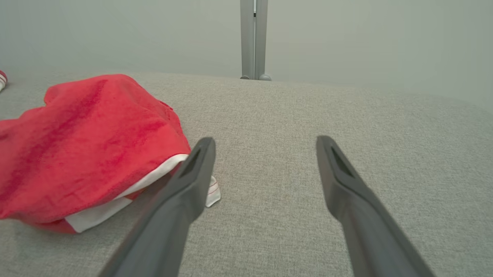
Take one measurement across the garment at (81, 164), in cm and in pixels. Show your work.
Real span: about 9.8 cm
Edge pixels: (44, 106), (113, 214)
Span in pixels = sqrt((113 - 44)^2 + (214 - 106)^2) = 128 px
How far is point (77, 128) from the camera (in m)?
0.186
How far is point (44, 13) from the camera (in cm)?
66.5
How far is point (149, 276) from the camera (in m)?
0.061
